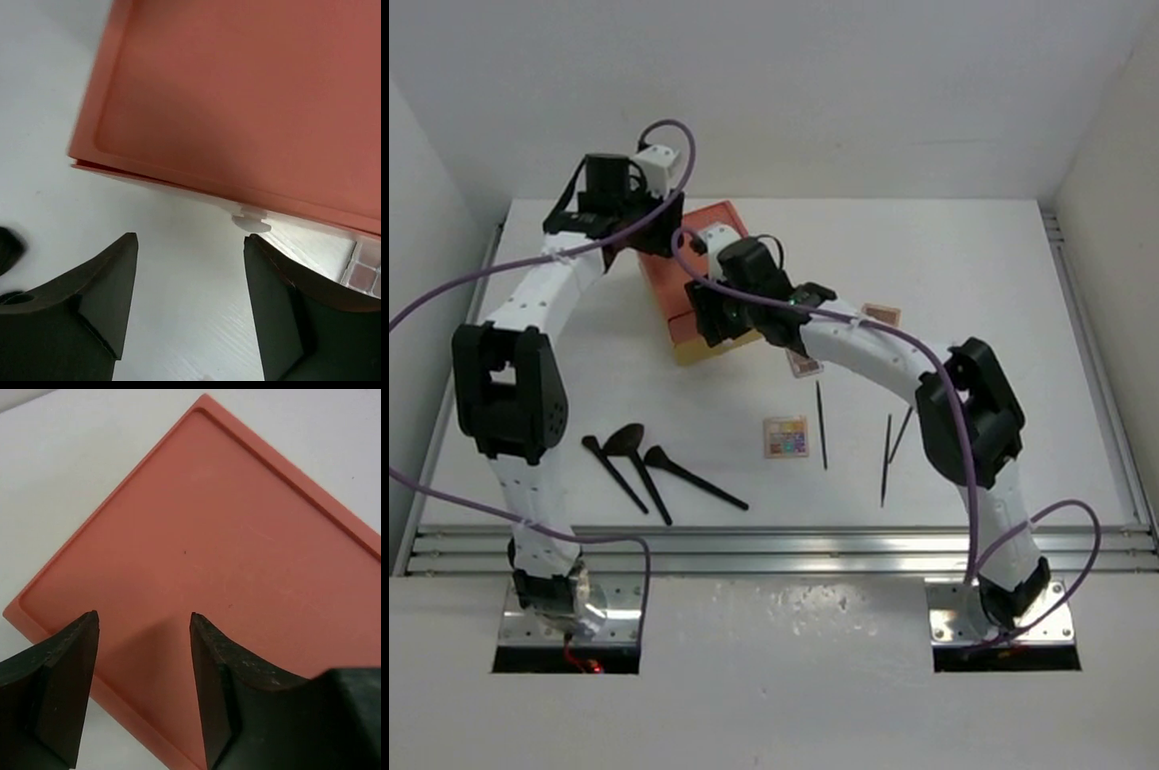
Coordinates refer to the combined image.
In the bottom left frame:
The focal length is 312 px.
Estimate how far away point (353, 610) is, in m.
0.182
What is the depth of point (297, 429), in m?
0.345
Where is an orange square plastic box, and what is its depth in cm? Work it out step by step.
Pixel: (234, 548)
Edges: (123, 727), (334, 498)
Size in pixels = √((334 − 123)² + (727 − 498)²) = 311 px
True size ≈ 18.2 cm
Depth = focal length × true size ÷ size in pixels = 312 × 18.2 ÷ 311 = 18.3 cm
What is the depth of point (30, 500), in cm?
33.4
